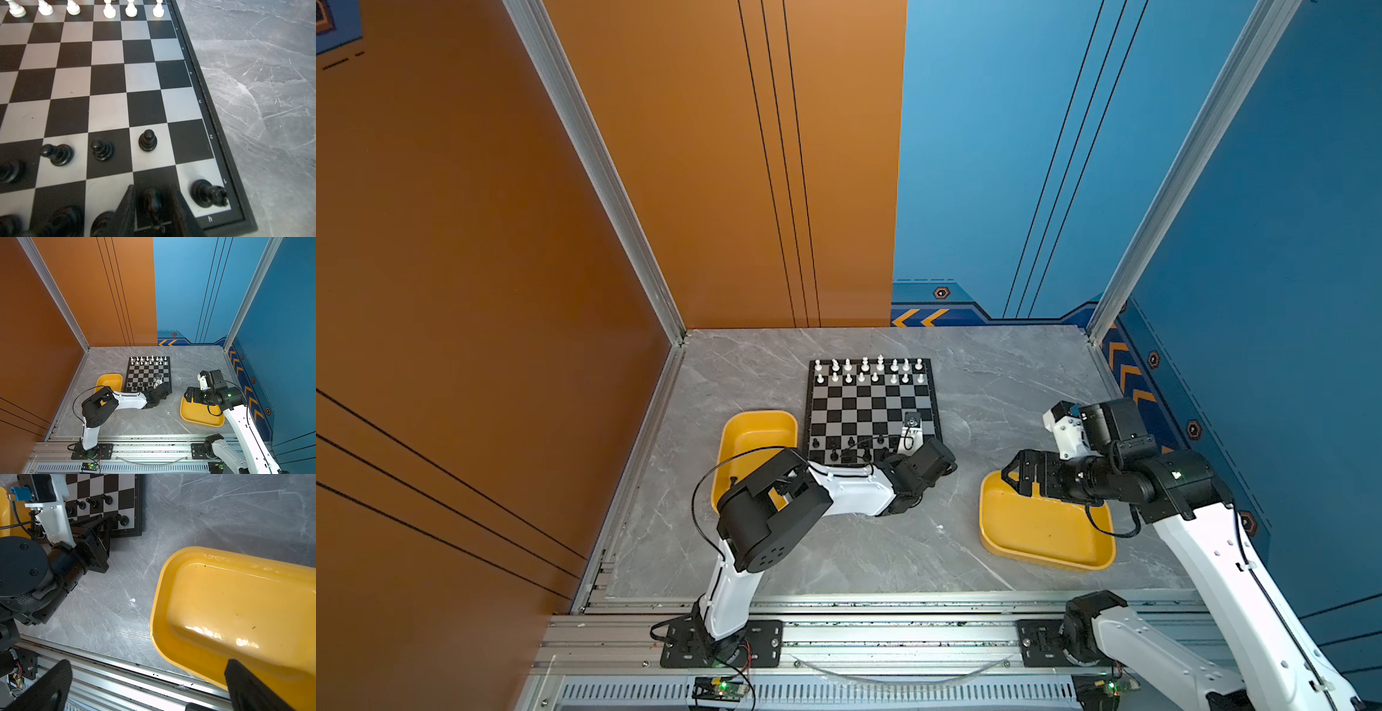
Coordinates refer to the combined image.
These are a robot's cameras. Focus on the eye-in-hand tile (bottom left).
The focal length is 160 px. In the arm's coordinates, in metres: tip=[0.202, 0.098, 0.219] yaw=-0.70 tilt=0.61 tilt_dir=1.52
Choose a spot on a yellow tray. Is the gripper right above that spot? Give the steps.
Yellow tray: at (270, 611)
Where the gripper would land: (190, 606)
Offset right in the image ≈ 0.117 m
Offset up in the image ≈ 0.001 m
Image right, in the arm's axes = (cos(yaw), sin(yaw)) = (cos(-0.70), sin(-0.70)) = (0.765, -0.644)
Image up, in the arm's axes = (-sin(yaw), cos(yaw)) = (0.644, 0.765)
Move = offset right * image right + offset up * image up = 0.117 * (0.765, -0.644) + 0.001 * (0.644, 0.765) = (0.090, -0.075) m
Goal = tip + move = (0.202, 0.098) + (0.090, -0.075) = (0.292, 0.023) m
Length of the move = sqrt(0.090^2 + (-0.075)^2) = 0.117 m
Lined up (within 0.02 m)? 0.117 >= 0.02, so no
